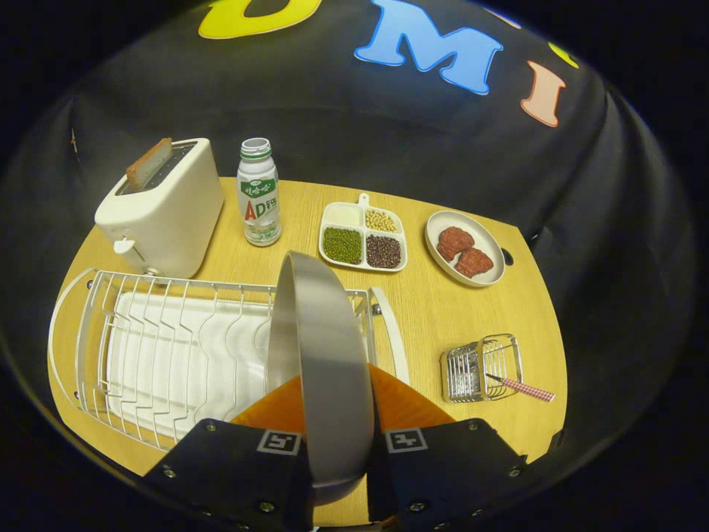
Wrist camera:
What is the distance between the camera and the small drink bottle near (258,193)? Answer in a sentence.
The small drink bottle near (258,193) sits about 28 cm away.
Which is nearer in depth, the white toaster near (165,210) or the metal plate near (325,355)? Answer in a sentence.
The closer one is the metal plate.
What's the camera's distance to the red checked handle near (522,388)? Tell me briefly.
Roughly 20 cm.
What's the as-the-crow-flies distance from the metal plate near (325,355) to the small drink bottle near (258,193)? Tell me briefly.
Estimated: 27 cm.
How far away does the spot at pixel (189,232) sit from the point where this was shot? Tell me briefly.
Roughly 26 cm.
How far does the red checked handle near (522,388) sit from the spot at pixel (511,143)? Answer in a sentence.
That's roughly 68 cm.
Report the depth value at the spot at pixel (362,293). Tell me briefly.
Around 28 cm.
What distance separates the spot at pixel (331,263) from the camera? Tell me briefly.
Roughly 39 cm.
